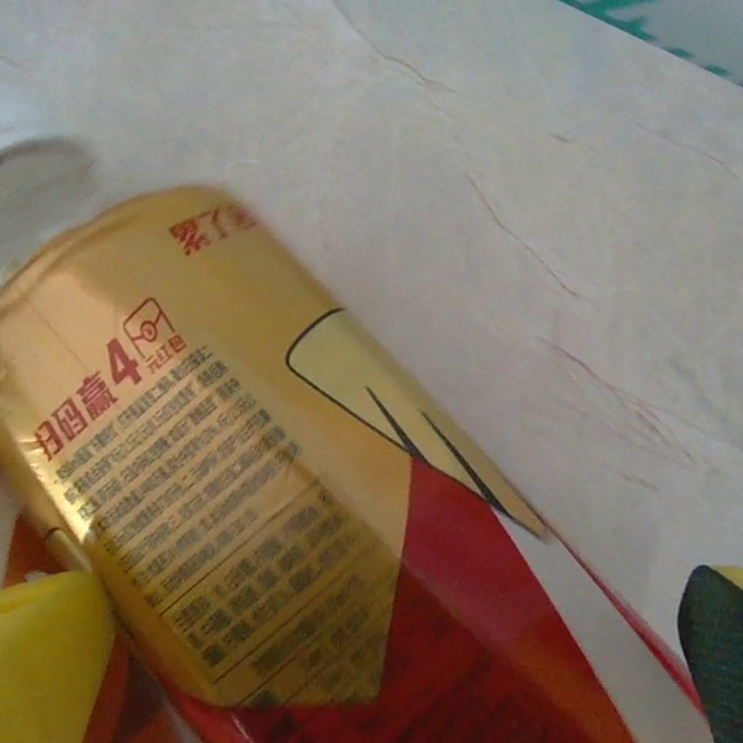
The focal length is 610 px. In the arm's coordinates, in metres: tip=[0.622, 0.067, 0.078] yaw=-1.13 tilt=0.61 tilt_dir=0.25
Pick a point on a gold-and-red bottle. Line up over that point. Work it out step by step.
Gold-and-red bottle: pixel (257, 511)
Spot straight below the gripper: (397, 602)
Offset right in the picture: about -0.021 m
Offset up in the picture: about 0.014 m
Picture right, in the arm's axes = (cos(yaw), sin(yaw)) = (cos(-1.13), sin(-1.13)) = (0.427, -0.904)
Picture up, in the arm's axes = (-sin(yaw), cos(yaw)) = (0.904, 0.427)
Move = offset right * picture right + offset up * picture up = -0.021 * (0.427, -0.904) + 0.014 * (0.904, 0.427) = (0.004, 0.025) m
New position = tip + move = (0.622, 0.067) + (0.004, 0.025) = (0.626, 0.092) m
Length of the move = sqrt(0.004^2 + 0.025^2) = 0.025 m
Lined up to begin with (within 0.02 m)? 0.025 >= 0.02, so no
